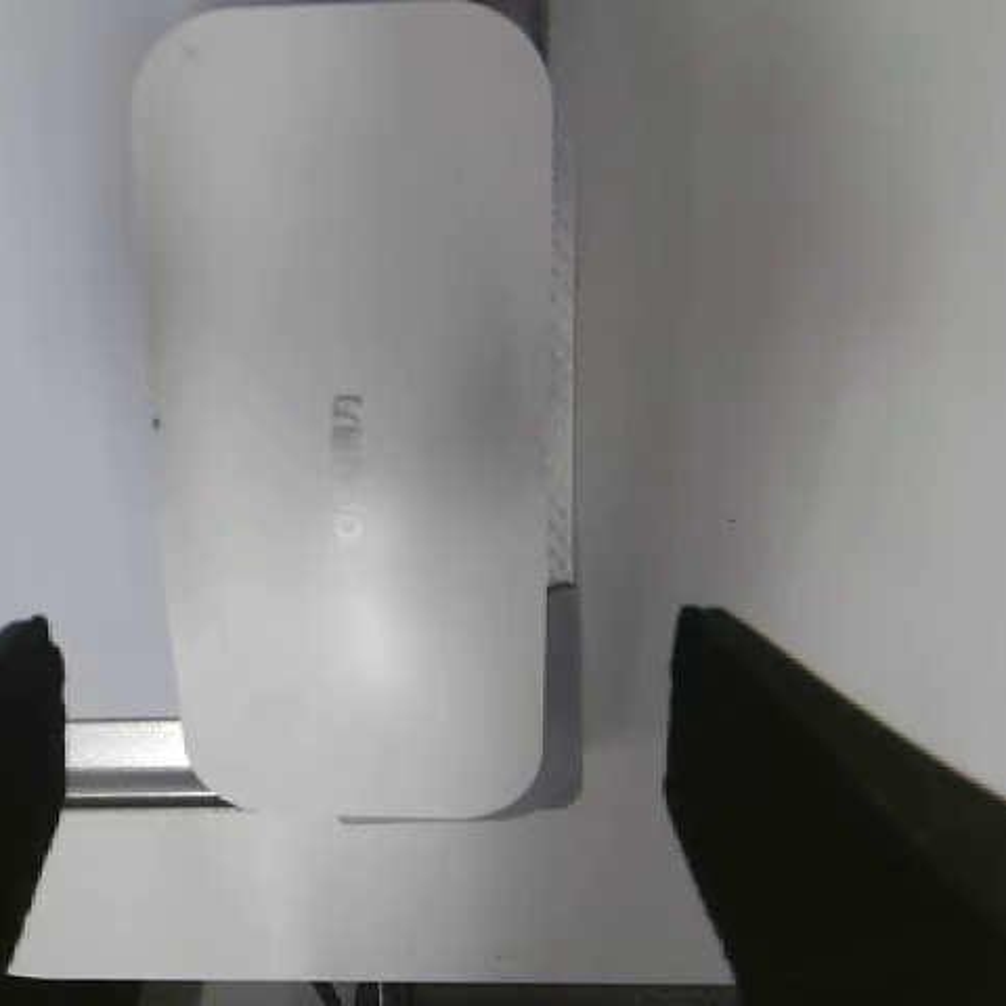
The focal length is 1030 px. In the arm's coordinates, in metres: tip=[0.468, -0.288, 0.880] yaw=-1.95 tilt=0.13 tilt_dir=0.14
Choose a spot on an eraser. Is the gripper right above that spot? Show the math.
Eraser: at (348, 399)
Where the gripper would land: (375, 529)
Offset right in the picture ~ -0.004 m
Offset up in the picture ~ 0.021 m
Picture right, in the arm's axes = (cos(yaw), sin(yaw)) = (cos(-1.95), sin(-1.95)) = (-0.370, -0.929)
Picture up, in the arm's axes = (-sin(yaw), cos(yaw)) = (0.929, -0.370)
Move = offset right * picture right + offset up * picture up = -0.004 * (-0.370, -0.929) + 0.021 * (0.929, -0.370) = (0.021, -0.004) m
New position = tip + move = (0.468, -0.288) + (0.021, -0.004) = (0.489, -0.292) m
Length of the move = sqrt(0.021**2 + (-0.004)**2) = 0.021 m
Lined up (within 0.02 m)? 0.021 >= 0.02, so no
